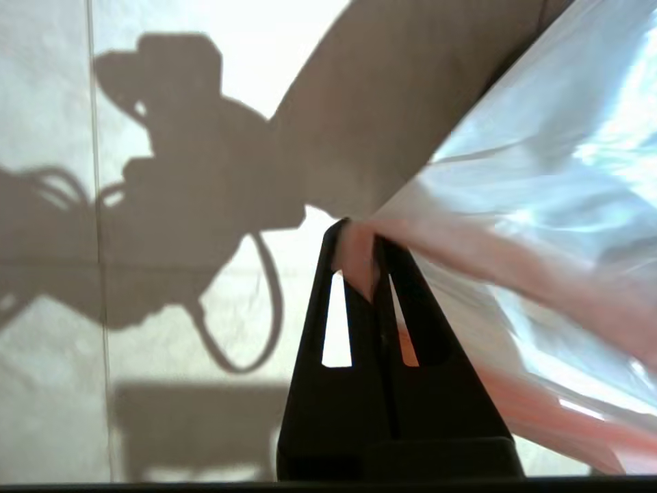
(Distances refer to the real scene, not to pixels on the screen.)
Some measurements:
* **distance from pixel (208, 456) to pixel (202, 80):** 31.6 centimeters
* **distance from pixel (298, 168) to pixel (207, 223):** 7.9 centimeters
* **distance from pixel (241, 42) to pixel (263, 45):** 1.5 centimeters
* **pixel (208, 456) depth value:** 39.4 centimeters
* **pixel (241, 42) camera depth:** 29.6 centimeters
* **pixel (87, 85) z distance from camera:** 28.6 centimeters
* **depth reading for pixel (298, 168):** 32.9 centimeters
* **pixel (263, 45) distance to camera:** 29.9 centimeters
